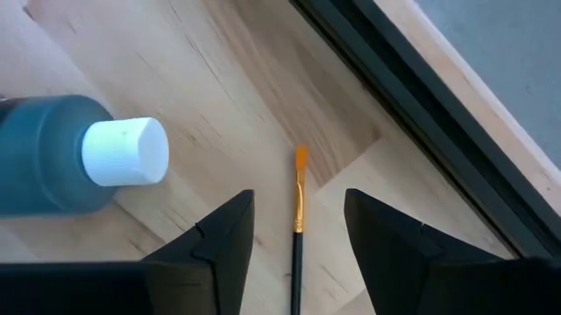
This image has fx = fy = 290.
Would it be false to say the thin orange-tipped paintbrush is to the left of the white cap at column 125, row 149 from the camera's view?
Yes
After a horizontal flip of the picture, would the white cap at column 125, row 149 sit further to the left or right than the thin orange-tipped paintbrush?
Right
